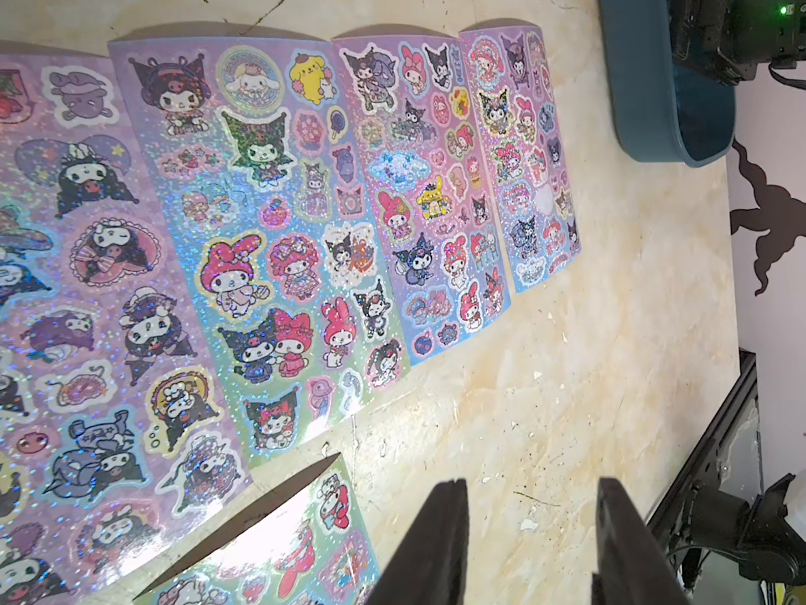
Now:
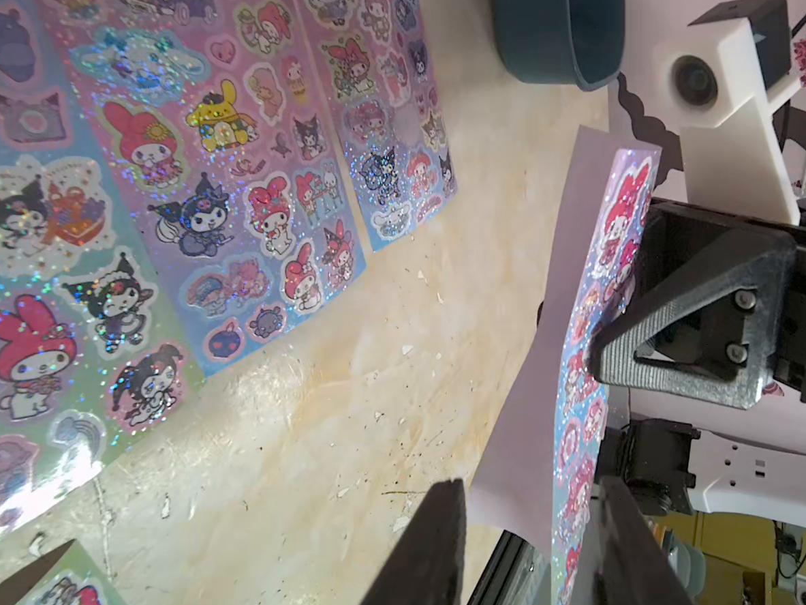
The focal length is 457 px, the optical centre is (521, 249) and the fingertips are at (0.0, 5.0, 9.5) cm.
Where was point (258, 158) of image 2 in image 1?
[451, 223]
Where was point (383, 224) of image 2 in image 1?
[524, 273]
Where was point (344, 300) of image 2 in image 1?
[495, 327]
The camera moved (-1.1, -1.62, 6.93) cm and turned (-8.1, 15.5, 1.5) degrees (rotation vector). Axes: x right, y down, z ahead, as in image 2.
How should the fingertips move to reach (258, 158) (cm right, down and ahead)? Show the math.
In image 1: (451, 223)
Lens distortion: small
With the camera's turn undone = (451, 223) rotated by (8.1, -15.5, -1.5) degrees = (311, 156)
Disparity in x = 311 - 258 = 53 px
Pixels from centre = 311 - 521 = -210 px
Depth = (focal length * move right - pixels from centre * move ahead) / disparity = (457 * (-1.1) - (-210) * 6.93) / 53 = (-502.7 - (-1455.3)) / 53 = 952.6 / 53 = 18.0 cm
Right of the camera ≈ -10.3 cm
Down from the camera ≈ -3.4 cm
From the fingertips = (right, down, depth) - fingertips = (-10.3, -3.4, 18.0) - (0.0, 5.0, 9.5) = (-10.3, -8.4, 8.5) cm
Between the fingers? no
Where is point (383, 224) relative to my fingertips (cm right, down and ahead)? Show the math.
In image 1: (524, 273)
Lens distortion: small, but non-square pixels can throw off triangulation
Depth by eye ≈ 25.3 cm
Right of the camera = (x - centre x) * depth / focal length = (383 - 521) * 25.3 / 457 = -7.6 cm
Down from the camera = (y - centre y) * depth / focal length = (224 - 249) * 25.3 / 457 = -1.4 cm
From the fingertips = (right, down, depth) - fingertips = (-7.6, -1.4, 25.3) - (0.0, 5.0, 9.5) = (-7.6, -6.4, 15.8) cm
Between the fingers? no
